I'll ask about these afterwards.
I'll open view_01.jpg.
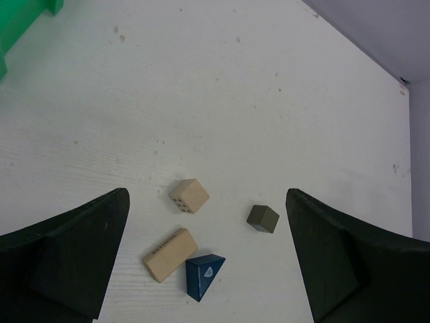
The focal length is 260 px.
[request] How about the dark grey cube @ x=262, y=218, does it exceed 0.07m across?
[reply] No.
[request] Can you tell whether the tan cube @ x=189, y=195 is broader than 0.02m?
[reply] Yes.
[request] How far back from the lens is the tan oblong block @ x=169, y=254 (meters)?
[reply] 0.29m.
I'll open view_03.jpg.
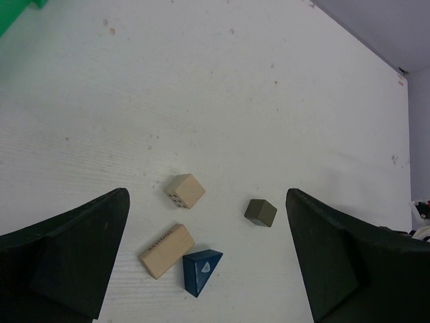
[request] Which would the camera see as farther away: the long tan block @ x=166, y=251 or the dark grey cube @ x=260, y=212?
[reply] The dark grey cube.
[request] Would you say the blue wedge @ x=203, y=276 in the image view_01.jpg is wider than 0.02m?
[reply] Yes.
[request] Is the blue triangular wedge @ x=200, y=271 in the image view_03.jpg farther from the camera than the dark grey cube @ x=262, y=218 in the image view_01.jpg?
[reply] No.
